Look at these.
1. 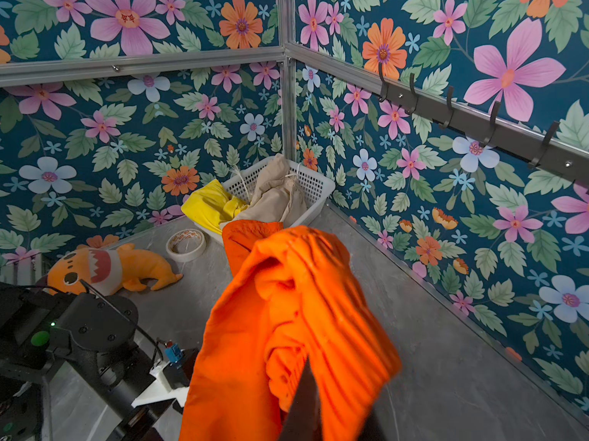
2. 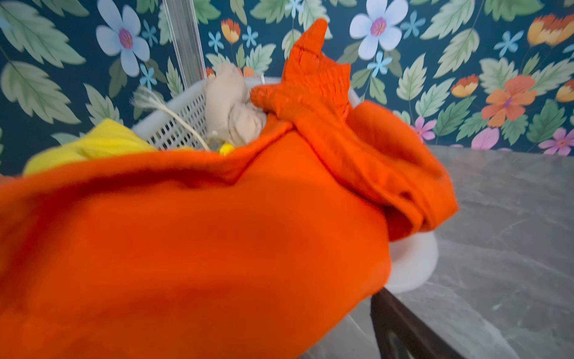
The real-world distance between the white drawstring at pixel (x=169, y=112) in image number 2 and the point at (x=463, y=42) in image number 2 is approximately 47.4 centimeters.
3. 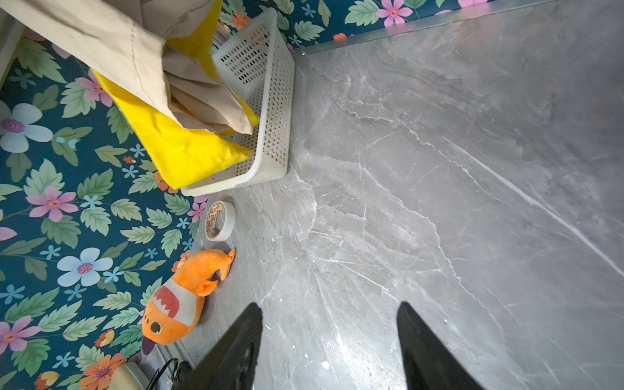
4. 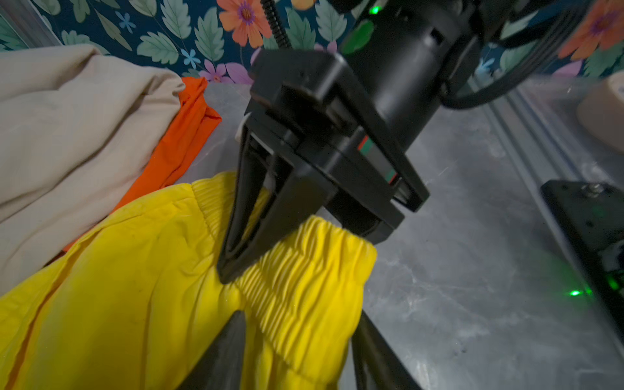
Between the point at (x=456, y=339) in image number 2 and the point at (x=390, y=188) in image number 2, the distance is 17.1 centimeters.
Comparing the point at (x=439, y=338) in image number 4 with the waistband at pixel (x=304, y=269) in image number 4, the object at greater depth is the point at (x=439, y=338) in image number 4.
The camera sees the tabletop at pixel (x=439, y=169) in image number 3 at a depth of 29.4 centimeters.
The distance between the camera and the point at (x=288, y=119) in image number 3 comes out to 47.3 centimeters.
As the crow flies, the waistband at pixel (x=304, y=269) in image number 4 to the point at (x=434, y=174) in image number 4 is 22.3 centimeters.
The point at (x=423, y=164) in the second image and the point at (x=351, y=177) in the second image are 4.1 centimeters apart.
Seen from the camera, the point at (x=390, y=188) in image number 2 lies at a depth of 9.8 centimeters.
